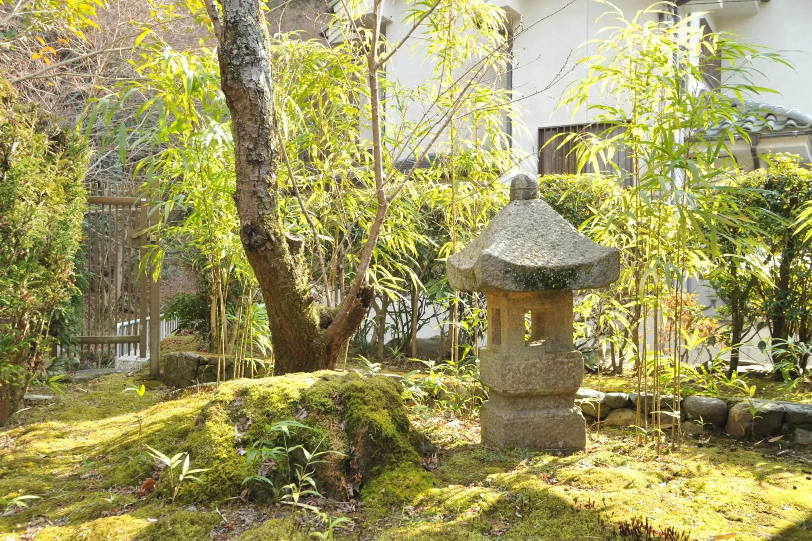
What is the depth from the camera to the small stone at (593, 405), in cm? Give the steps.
Edge pixels: (575, 404), (607, 404)
Actual size across the view ~ 21.2 cm
Apparent size = 607 - 575 = 32 px
Focal length ~ 590 px
Distance = focal length * actual size / apparent size = 590 * 21.2 / 32 = 390.9 cm
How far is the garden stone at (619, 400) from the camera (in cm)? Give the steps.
Edge pixels: (603, 402), (632, 402)
Actual size across the view ~ 19.2 cm
Apparent size = 632 - 603 = 29 px
Distance = focal length * actual size / apparent size = 590 * 19.2 / 29 = 390.6 cm
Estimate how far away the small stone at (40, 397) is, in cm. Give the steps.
Edge pixels: (23, 396), (53, 398)
Actual size across the view ~ 22.7 cm
Apparent size = sqrt((53 - 23)**2 + (398 - 396)**2) = 30 px
Distance = focal length * actual size / apparent size = 590 * 22.7 / 30 = 446.4 cm
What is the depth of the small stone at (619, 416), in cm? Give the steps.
Edge pixels: (602, 422), (636, 422)
Actual size across the view ~ 21.9 cm
Apparent size = 636 - 602 = 34 px
Distance = focal length * actual size / apparent size = 590 * 21.9 / 34 = 380.0 cm
